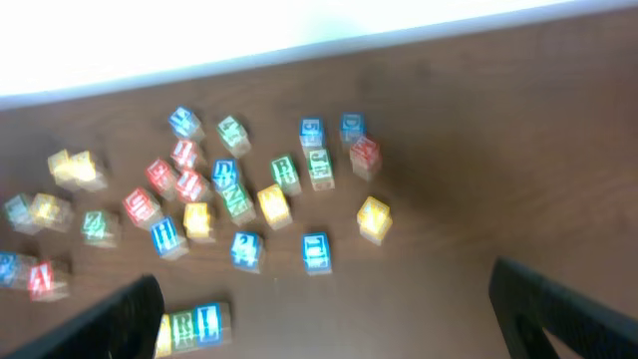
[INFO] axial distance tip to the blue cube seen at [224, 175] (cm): 32.2
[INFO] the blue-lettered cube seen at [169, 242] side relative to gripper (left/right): left
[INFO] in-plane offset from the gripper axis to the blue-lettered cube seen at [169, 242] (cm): left 19.0, then down 17.7
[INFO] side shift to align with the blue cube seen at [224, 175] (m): left 0.124
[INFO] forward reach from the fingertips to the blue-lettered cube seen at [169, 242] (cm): 26.9
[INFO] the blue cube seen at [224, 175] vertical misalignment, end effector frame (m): down 0.105
